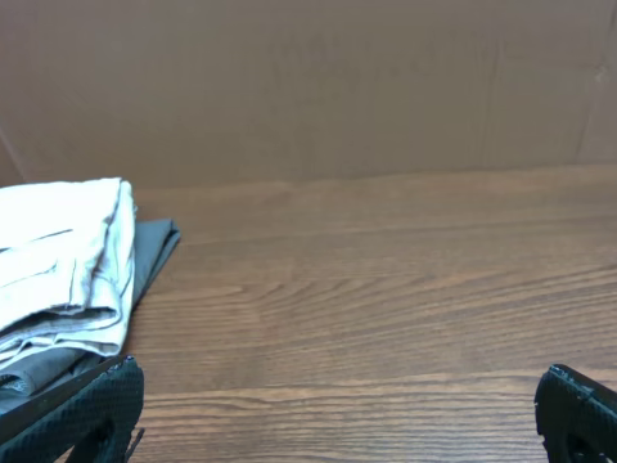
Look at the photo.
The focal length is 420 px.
Looking at pixel (103, 241) and pixel (541, 43), the one further back is pixel (541, 43).
Of the two, pixel (246, 350) and pixel (143, 139), the one nearest the camera is pixel (246, 350).
From the lens, pixel (210, 313) is about 378 millimetres away.
